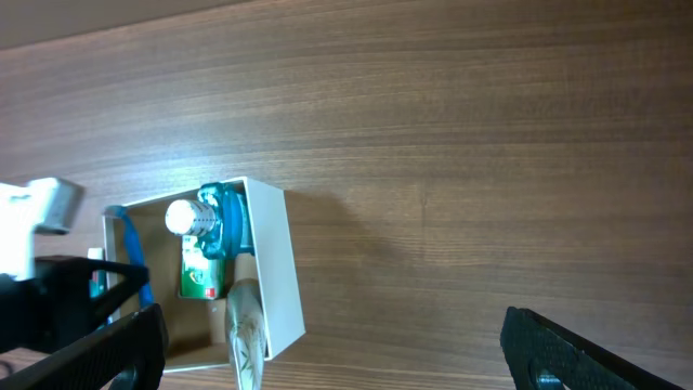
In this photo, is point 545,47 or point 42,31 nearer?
point 545,47

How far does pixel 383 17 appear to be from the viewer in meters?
0.469

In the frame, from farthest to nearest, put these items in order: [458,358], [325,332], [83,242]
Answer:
[83,242]
[325,332]
[458,358]

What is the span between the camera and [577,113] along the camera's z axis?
401 millimetres

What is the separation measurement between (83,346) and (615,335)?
0.463m

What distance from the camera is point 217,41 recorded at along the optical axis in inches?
20.59

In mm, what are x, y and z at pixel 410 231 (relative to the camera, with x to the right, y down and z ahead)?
(82, 45, 424)

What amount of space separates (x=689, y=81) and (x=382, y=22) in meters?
0.353

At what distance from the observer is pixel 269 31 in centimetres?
50.5

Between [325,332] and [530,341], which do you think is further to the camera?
[325,332]

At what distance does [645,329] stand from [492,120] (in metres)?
0.271

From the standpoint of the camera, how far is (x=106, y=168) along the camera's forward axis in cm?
53.8

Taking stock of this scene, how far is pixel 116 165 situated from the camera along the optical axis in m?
0.534

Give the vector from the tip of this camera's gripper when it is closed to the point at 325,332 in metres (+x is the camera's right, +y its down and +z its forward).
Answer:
(-0.022, 0.135, 0.336)

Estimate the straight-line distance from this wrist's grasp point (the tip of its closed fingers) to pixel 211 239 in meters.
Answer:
0.267

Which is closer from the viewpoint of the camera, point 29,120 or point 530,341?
point 530,341

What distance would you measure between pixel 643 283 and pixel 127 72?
0.744 meters

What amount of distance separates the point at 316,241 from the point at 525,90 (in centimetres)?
31.3

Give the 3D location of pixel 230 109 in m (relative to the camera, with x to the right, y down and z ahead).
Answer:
(-0.162, -0.121, 0.503)

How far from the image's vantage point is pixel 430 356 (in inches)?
15.78

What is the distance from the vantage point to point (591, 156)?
15.42 inches

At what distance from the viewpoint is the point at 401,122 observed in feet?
1.459

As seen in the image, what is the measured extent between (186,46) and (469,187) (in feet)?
1.517

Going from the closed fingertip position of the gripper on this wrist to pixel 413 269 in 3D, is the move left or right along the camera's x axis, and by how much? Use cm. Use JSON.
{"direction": "right", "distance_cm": 8.3}

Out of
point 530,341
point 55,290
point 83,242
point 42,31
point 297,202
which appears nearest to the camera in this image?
point 530,341

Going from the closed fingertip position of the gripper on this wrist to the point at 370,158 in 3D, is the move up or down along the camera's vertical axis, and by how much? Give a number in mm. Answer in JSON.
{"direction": "up", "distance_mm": 80}

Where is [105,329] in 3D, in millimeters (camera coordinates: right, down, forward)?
(-51, 29, 74)
